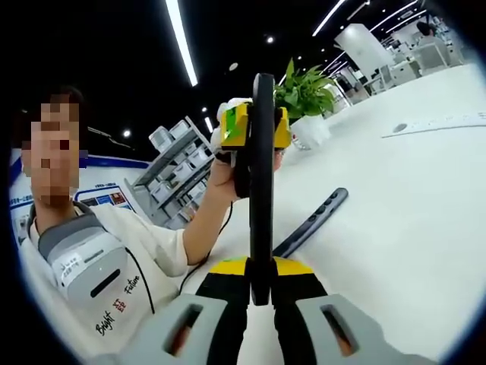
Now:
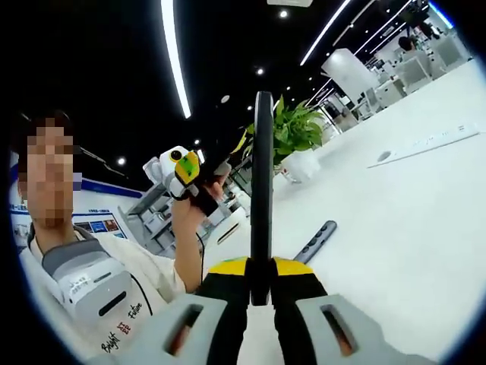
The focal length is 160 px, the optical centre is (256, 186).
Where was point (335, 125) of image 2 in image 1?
[346, 98]
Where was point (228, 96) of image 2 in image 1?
[236, 64]
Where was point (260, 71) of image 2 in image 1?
[270, 40]
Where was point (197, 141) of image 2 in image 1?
[204, 109]
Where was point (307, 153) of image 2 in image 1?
[317, 120]
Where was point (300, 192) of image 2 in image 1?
[309, 158]
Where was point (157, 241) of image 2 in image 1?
[164, 210]
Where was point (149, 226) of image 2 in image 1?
[156, 195]
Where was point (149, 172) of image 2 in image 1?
[156, 142]
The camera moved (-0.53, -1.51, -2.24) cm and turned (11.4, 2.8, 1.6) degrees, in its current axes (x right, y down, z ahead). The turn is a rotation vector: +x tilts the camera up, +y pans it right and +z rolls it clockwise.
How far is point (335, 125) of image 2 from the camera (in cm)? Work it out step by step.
Match in image 1: (346, 98)
Lens distortion: too large to triangulate
Estimated depth ≈ 467.7 cm
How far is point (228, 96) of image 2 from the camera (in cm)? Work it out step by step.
Match in image 1: (236, 64)
Lens distortion: too large to triangulate
Estimated depth ≈ 316.5 cm
